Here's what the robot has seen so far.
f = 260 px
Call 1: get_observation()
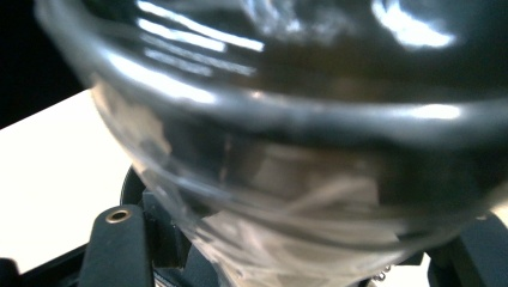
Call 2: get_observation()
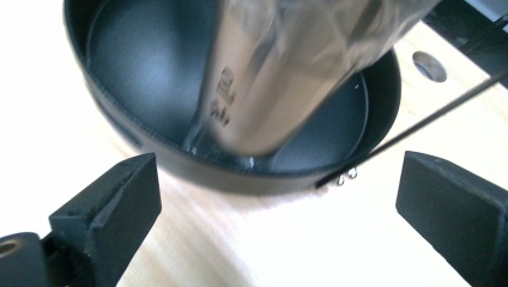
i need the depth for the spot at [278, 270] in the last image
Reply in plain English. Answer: I'd estimate 159 mm.
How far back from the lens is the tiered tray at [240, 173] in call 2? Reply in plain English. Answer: Around 146 mm.
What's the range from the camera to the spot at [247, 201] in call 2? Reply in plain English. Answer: Looks like 172 mm.
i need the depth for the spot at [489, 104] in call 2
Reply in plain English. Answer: That's 316 mm.
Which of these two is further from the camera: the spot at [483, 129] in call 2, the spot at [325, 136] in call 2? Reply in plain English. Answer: The spot at [483, 129] in call 2 is more distant.
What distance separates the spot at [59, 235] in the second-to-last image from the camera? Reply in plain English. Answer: Its depth is about 247 mm.
